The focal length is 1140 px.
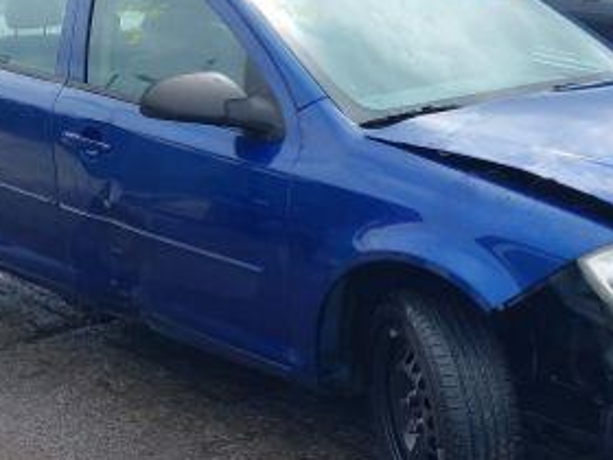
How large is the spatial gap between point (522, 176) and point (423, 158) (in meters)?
0.31

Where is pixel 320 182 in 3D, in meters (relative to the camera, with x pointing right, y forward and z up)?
(0.04, 3.30, 0.14)

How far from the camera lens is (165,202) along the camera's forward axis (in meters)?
3.81

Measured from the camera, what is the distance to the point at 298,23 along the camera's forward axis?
12.0 feet

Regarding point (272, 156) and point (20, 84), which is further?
point (20, 84)

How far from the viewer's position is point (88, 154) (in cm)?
412

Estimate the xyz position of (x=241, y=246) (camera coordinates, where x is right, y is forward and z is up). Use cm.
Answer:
(-20, 357, -5)

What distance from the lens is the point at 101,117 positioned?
4067 millimetres

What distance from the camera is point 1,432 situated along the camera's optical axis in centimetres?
416

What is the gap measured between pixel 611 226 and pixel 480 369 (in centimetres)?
52

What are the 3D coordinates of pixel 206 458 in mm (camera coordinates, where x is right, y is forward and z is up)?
(-334, 3865, -772)

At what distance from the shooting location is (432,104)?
3.51 m

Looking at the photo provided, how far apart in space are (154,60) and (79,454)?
1.38 meters

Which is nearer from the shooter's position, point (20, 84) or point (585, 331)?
point (585, 331)

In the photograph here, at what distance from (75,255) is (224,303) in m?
0.89

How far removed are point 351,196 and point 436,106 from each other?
1.59ft

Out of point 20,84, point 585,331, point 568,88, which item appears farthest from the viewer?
point 20,84

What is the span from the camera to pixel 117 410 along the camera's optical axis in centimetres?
429

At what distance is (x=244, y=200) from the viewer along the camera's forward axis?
3525mm

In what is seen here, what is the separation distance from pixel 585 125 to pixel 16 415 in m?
2.37

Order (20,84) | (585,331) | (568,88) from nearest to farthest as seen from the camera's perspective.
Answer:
(585,331)
(568,88)
(20,84)

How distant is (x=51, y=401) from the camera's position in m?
4.40

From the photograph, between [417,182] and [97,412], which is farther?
[97,412]
